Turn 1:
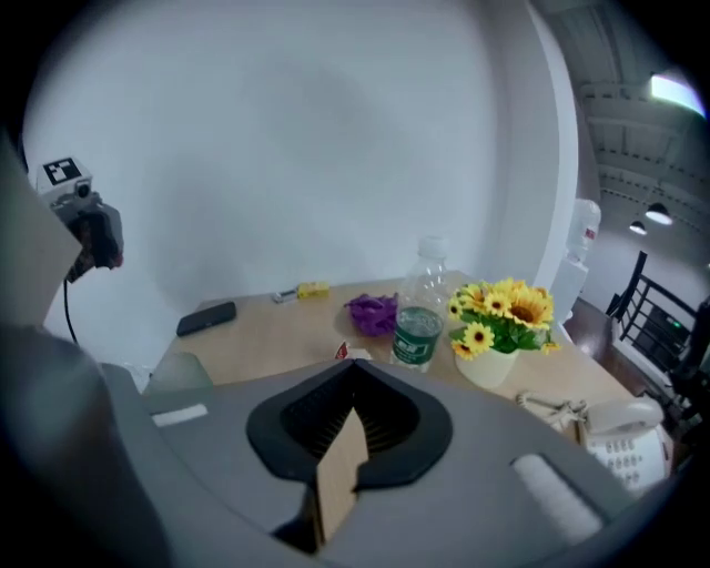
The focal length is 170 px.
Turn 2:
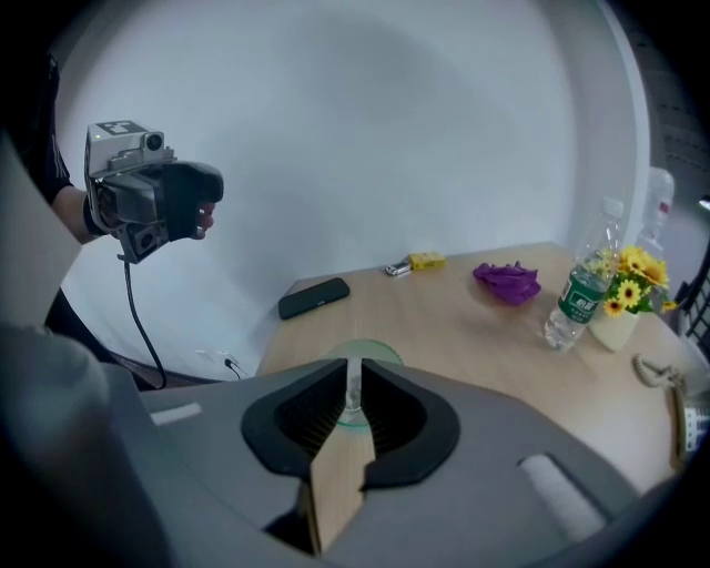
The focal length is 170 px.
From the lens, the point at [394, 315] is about 31.4 centimeters away.
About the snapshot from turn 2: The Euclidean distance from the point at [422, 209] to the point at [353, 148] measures 23.3 centimeters.
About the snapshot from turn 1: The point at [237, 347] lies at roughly 30.0 centimeters from the camera.
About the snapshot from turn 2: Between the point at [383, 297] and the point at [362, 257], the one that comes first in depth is the point at [383, 297].
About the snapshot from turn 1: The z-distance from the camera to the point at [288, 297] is 47.1 centimeters.
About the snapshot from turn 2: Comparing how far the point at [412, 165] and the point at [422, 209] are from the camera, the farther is the point at [422, 209].
